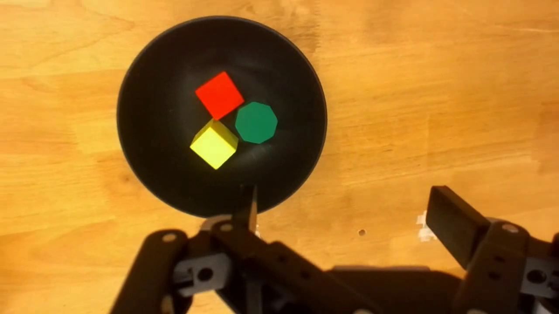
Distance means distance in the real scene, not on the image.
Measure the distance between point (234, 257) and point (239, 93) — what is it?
23.2 cm

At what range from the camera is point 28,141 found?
1.004 feet

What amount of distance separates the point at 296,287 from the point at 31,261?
1.293 ft

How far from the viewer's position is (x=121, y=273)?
37.4 centimetres

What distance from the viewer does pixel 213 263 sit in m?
0.113

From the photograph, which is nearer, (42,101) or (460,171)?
(42,101)

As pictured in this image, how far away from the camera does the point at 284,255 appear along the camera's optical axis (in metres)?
0.093

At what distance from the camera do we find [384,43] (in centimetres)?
32.9

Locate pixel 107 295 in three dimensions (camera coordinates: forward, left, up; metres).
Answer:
(0.381, 0.206, -0.162)

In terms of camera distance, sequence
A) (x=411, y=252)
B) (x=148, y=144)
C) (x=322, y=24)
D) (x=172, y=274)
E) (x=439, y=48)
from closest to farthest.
(x=172, y=274)
(x=148, y=144)
(x=322, y=24)
(x=439, y=48)
(x=411, y=252)

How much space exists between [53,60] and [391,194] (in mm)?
381

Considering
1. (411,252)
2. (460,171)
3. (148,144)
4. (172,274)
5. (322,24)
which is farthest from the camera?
(411,252)

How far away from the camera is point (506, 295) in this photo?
76mm

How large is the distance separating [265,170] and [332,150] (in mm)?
88

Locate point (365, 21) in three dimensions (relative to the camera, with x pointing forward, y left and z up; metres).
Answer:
(0.318, -0.084, 0.136)

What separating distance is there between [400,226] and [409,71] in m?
0.196

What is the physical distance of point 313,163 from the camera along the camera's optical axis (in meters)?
0.281

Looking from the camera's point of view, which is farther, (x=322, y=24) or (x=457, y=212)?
(x=322, y=24)

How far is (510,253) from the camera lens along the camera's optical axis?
0.309 ft

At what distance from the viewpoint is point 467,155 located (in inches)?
15.51

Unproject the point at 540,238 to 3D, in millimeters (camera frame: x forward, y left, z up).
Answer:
(463, -375, -115)

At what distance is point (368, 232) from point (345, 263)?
54mm

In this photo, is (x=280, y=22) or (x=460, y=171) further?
(x=460, y=171)
